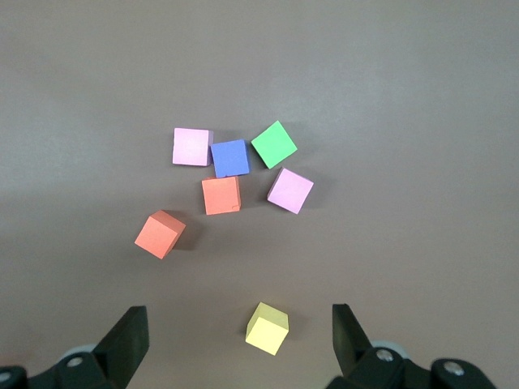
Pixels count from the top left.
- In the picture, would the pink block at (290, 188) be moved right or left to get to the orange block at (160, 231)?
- Left
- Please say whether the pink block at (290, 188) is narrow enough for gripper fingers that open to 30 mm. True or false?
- False
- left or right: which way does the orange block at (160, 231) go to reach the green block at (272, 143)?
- Right
